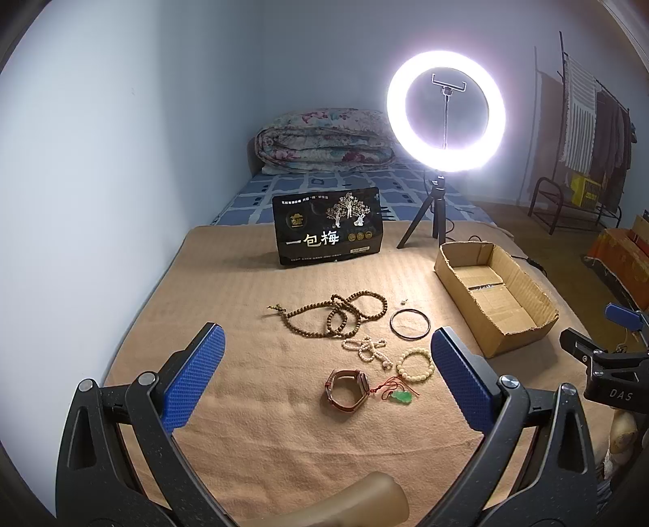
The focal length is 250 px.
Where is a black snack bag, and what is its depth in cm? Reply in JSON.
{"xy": [329, 227], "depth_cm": 53.7}
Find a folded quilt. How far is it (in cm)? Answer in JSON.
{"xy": [325, 140], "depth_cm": 115.2}
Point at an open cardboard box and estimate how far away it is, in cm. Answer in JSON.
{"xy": [497, 292], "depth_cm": 44.5}
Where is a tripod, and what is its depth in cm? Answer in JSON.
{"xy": [444, 118], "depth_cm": 41.0}
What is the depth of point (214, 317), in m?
0.420
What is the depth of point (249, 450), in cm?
23.1
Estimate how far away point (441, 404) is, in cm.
27.3
